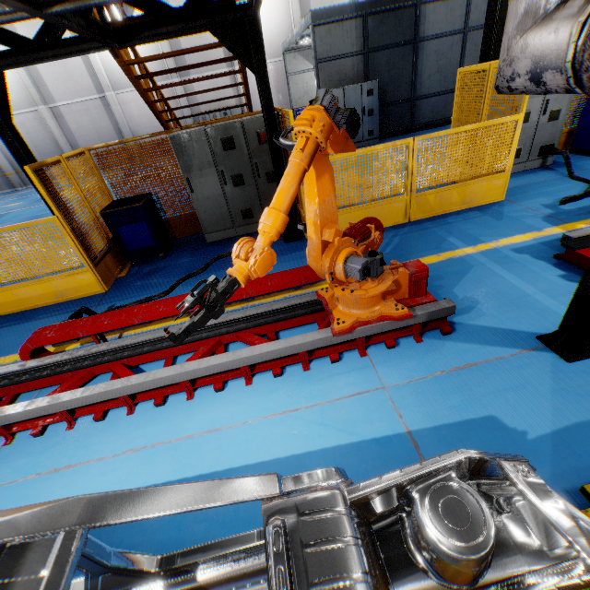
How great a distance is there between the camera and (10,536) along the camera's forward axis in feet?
2.25

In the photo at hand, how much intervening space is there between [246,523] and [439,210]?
5911 mm

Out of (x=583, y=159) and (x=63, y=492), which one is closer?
(x=63, y=492)

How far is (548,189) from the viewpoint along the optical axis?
5.95 metres

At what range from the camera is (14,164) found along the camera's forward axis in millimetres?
19234

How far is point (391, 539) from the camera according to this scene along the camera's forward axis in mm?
1312

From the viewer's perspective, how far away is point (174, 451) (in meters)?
2.74

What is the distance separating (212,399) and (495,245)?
4.68m

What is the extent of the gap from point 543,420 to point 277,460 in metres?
2.21

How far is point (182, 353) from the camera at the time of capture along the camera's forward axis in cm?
370

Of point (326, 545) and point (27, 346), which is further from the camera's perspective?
point (27, 346)

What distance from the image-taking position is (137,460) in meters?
2.72

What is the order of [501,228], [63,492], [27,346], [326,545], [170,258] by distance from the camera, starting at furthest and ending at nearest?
[170,258] > [501,228] > [27,346] > [63,492] > [326,545]

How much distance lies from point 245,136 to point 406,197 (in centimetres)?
328

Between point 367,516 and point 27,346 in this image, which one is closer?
point 367,516

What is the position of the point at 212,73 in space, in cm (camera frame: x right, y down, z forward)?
(-513, -1379, 1834)

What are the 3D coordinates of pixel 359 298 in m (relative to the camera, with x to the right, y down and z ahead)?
(0.67, 0.03, 3.03)

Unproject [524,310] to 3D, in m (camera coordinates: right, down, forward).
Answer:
(2.66, 0.18, 3.42)

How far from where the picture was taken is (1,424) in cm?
300

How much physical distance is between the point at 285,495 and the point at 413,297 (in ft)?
8.77

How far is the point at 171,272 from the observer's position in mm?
5793

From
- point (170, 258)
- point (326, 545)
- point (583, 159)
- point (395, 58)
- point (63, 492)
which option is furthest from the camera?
point (395, 58)

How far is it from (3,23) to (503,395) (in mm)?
5445
